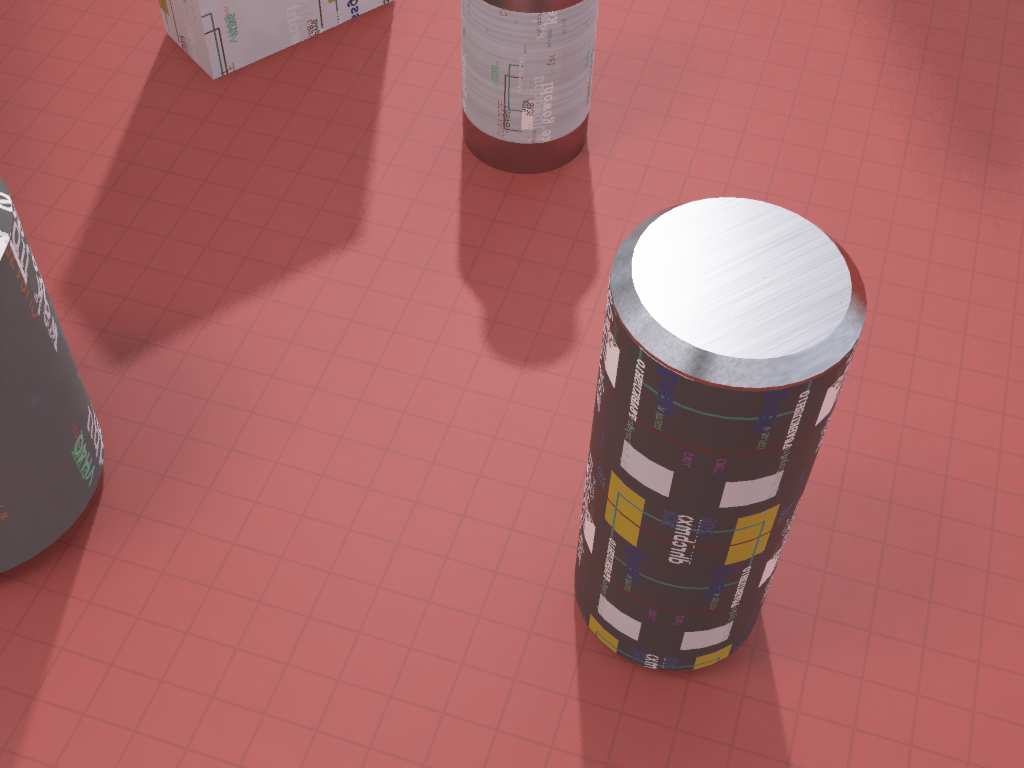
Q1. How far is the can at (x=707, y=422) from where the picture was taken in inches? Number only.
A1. 10.3

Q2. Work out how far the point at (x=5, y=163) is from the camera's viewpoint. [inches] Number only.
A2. 18.6

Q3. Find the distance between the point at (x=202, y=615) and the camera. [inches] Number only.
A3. 14.2

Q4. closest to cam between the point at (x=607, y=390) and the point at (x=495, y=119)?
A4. point at (x=607, y=390)

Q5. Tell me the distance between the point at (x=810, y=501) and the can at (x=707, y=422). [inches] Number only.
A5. 5.6

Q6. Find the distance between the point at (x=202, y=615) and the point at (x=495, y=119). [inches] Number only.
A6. 8.0

